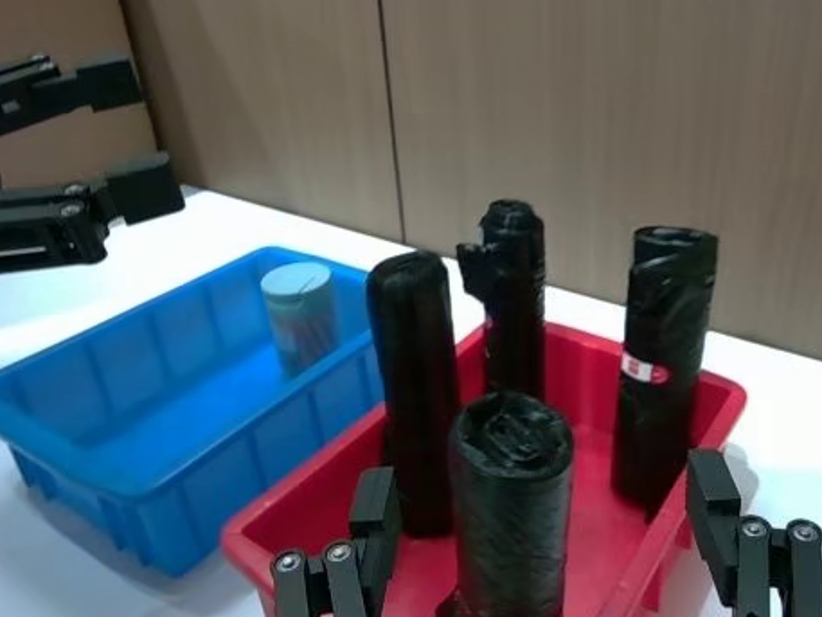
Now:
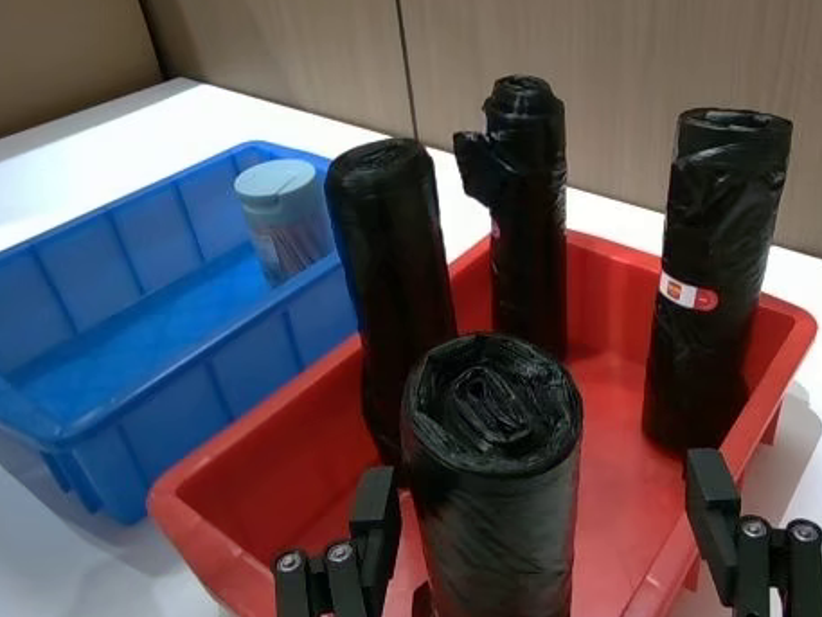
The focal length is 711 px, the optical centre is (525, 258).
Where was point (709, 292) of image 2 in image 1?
[661, 368]
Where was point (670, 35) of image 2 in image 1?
[624, 160]
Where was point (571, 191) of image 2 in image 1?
[548, 289]
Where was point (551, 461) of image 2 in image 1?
[556, 470]
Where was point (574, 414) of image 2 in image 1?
[569, 442]
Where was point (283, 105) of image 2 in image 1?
[282, 211]
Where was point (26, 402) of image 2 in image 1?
[103, 466]
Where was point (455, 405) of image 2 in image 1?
[488, 438]
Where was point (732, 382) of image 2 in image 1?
[682, 442]
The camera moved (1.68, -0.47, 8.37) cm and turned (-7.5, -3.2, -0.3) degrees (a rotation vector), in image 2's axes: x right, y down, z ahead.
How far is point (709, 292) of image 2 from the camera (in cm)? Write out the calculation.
Same point in image 1: (661, 368)
Lens distortion: small
Corrected for the turn = (661, 368) rotated by (7.5, 3.2, 0.3) degrees = (701, 276)
Parallax in y = 276 - 292 = -16 px
Pixels from centre = 276 - 258 = 18 px
Depth = (focal length × move down - pixels from centre × move ahead) / parallax = (711 × (-0.47) - 18 × 8.37) / (-16) = (-334.17 - 150.66) / (-16) = -484.83 / (-16) = 30.3 cm
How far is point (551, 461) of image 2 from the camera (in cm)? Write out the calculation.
Same point in image 1: (556, 470)
Lens distortion: small
Corrected for the turn = (556, 470) rotated by (7.5, 3.2, 0.3) degrees = (594, 373)
Parallax in y = 373 - 461 = -88 px
Pixels from centre = 373 - 258 = 115 px
Depth = (focal length × move down - pixels from centre × move ahead) / parallax = (711 × (-0.47) - 115 × 8.37) / (-88) = (-334.17 - 962.55) / (-88) = -1296.72 / (-88) = 14.7 cm
